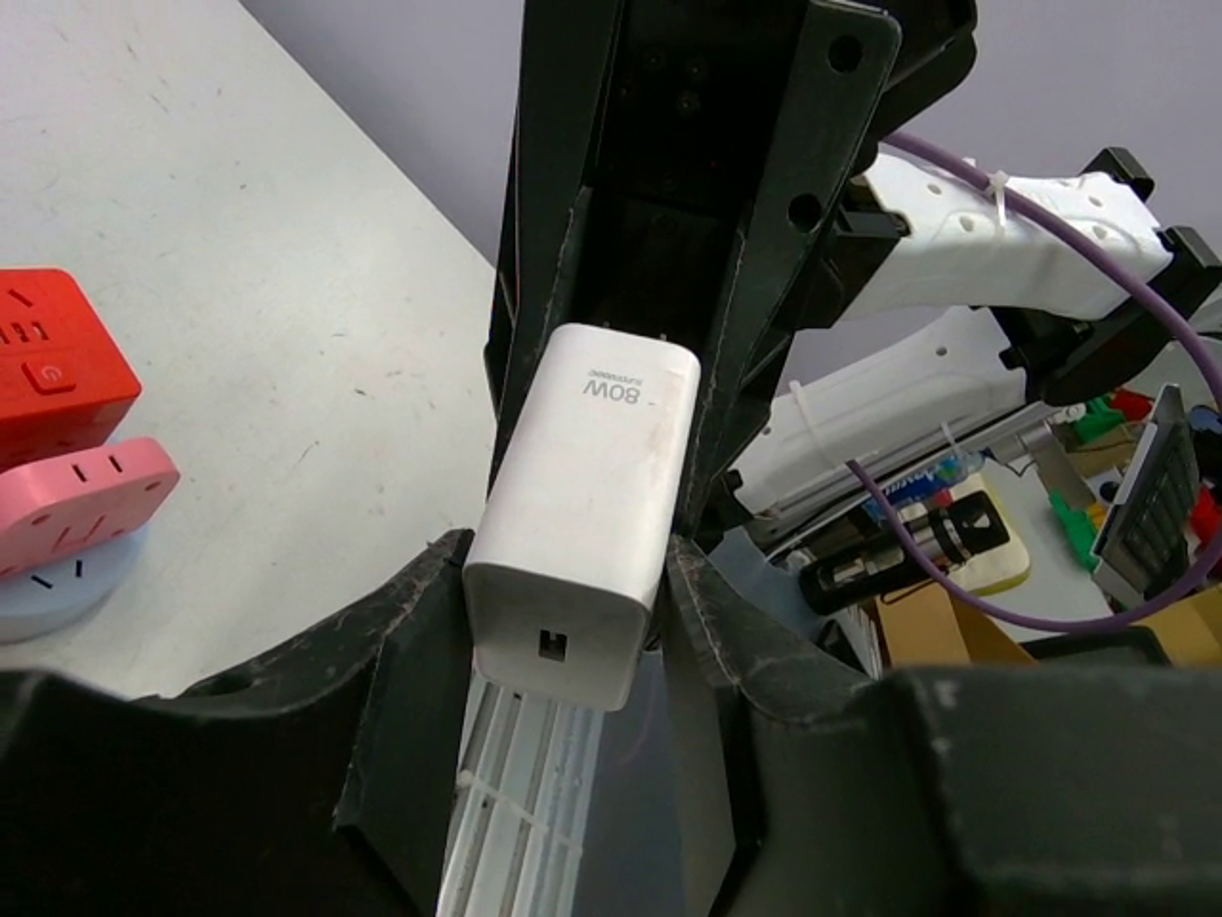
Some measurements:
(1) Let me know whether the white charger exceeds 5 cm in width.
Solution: No
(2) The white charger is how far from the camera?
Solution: 11 cm
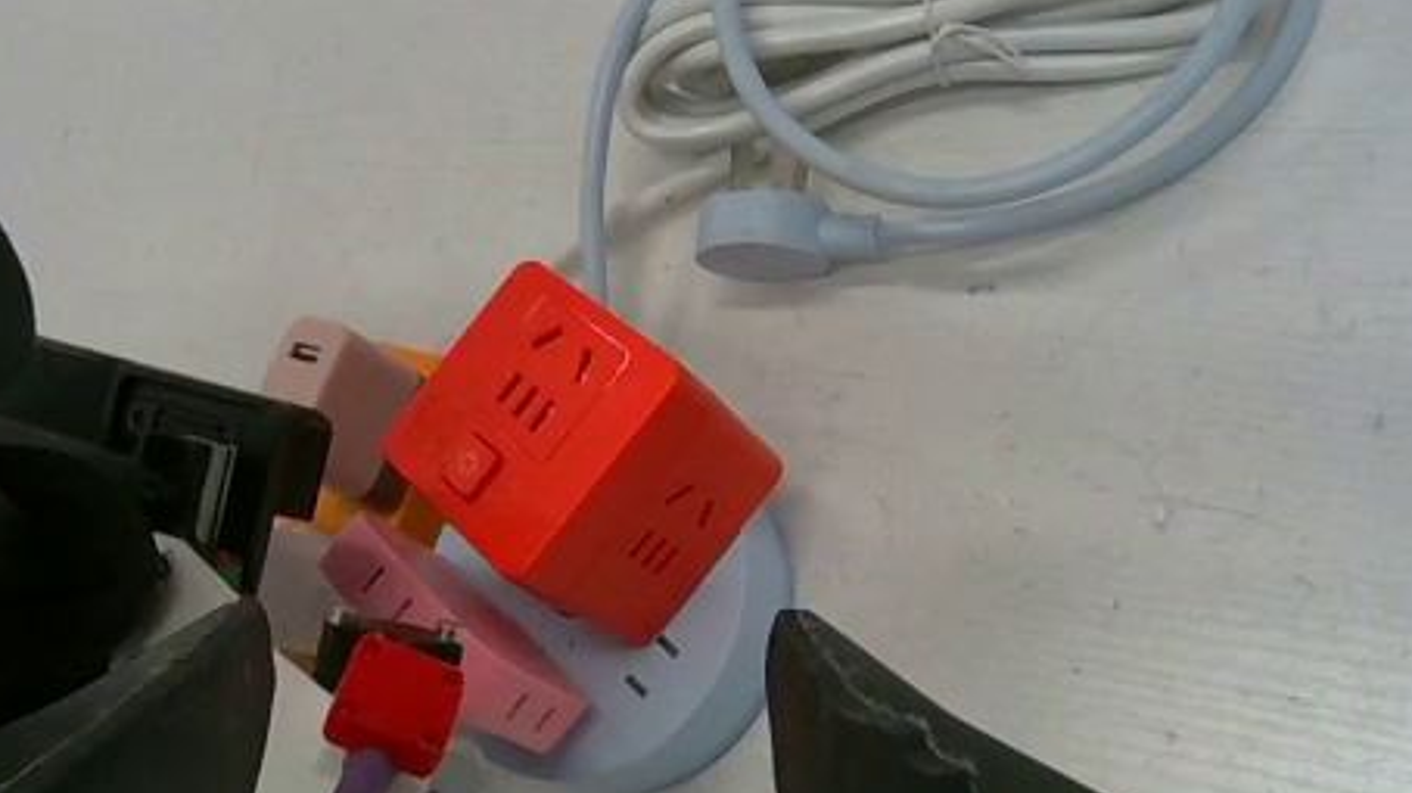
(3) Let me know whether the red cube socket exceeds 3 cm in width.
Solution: Yes
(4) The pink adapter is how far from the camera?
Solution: 28 cm
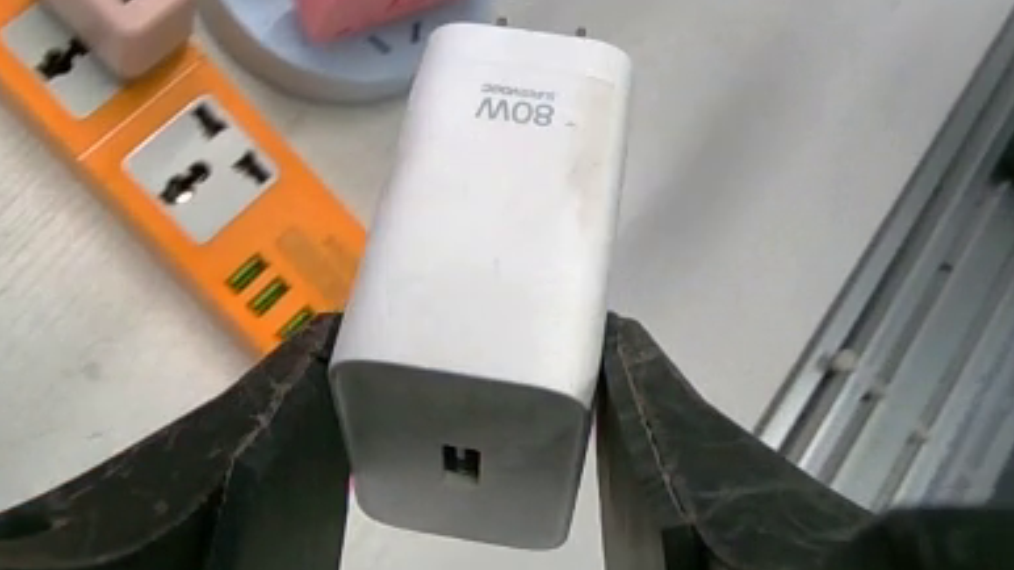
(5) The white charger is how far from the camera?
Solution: 12 cm
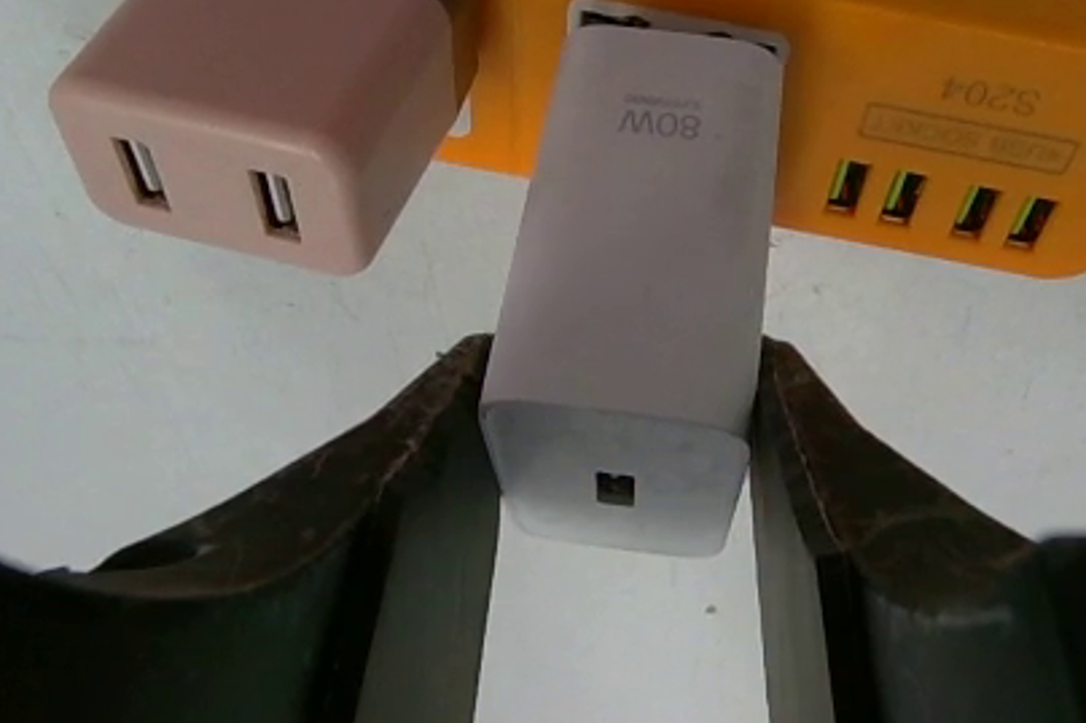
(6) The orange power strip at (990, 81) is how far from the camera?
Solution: 16 cm
